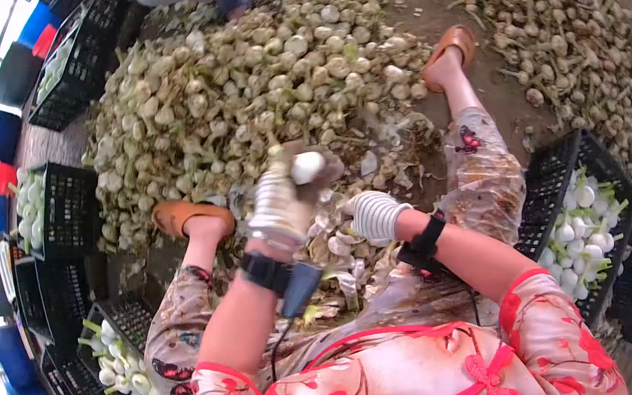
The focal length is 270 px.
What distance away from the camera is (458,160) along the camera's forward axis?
0.45 m

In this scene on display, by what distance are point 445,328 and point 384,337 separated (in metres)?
0.10

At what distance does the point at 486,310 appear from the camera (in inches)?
13.05

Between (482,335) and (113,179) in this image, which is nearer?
(482,335)

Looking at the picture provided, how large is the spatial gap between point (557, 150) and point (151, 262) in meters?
1.21

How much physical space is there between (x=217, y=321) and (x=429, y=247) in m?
0.29

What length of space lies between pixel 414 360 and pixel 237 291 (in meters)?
0.20

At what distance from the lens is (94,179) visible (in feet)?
2.14

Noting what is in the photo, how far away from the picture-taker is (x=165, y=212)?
63.0 cm

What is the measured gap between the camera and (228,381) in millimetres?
230

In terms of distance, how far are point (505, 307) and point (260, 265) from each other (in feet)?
0.95

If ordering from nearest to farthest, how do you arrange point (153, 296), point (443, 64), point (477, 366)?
point (477, 366)
point (443, 64)
point (153, 296)

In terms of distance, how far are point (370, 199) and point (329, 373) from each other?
0.824 ft

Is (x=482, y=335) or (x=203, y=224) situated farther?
(x=203, y=224)

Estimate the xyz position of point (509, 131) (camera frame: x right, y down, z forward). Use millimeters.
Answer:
(563, -200, 611)

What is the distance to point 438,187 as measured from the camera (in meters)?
0.62

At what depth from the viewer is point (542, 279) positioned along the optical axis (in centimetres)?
21.2

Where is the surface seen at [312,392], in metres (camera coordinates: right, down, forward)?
(-0.007, 0.182, 0.200)

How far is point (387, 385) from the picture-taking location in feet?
0.59

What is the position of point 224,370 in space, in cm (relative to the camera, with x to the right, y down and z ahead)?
(-11.2, 20.1, 25.1)

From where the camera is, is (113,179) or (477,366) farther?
(113,179)

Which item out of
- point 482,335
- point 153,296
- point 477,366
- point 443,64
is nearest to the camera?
point 477,366

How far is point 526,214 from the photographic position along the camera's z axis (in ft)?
1.61
